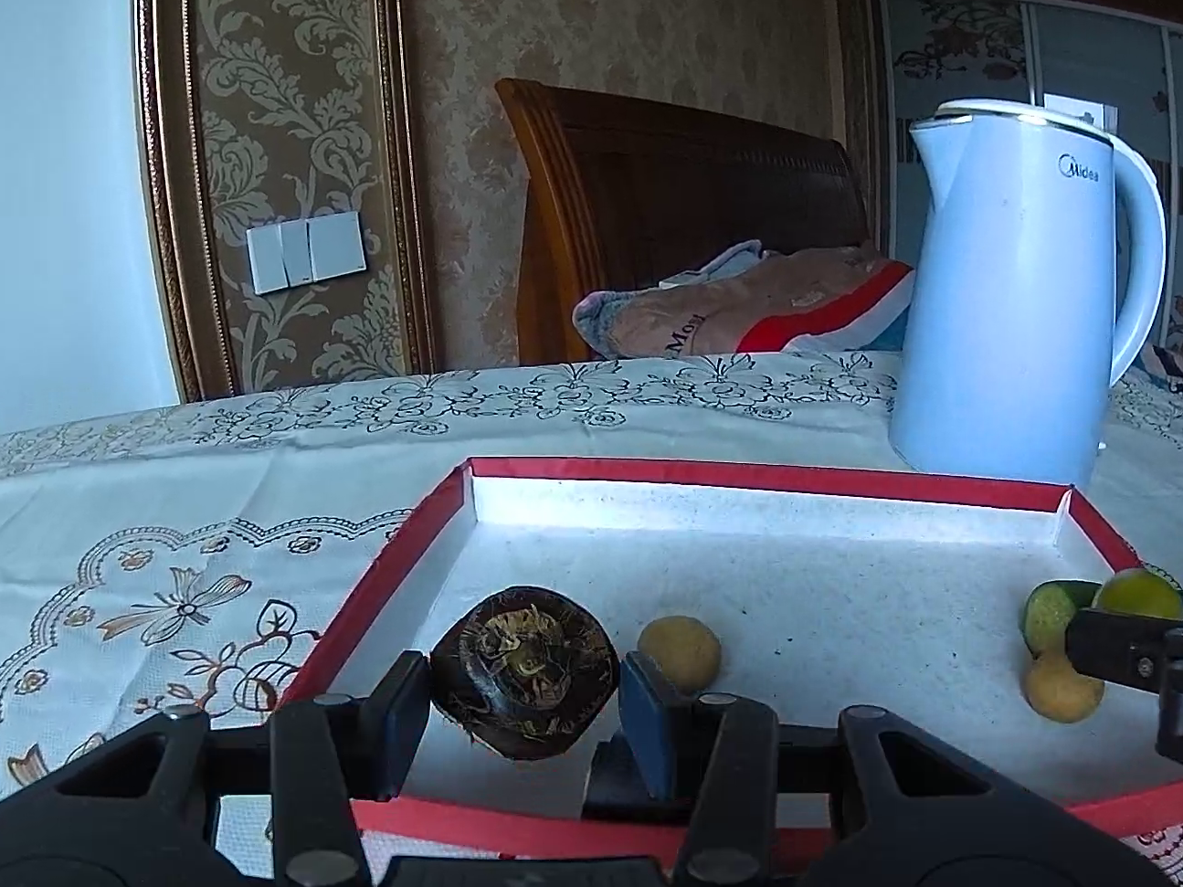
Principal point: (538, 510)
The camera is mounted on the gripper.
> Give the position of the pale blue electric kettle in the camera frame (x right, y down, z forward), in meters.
[0.278, -0.088, 0.302]
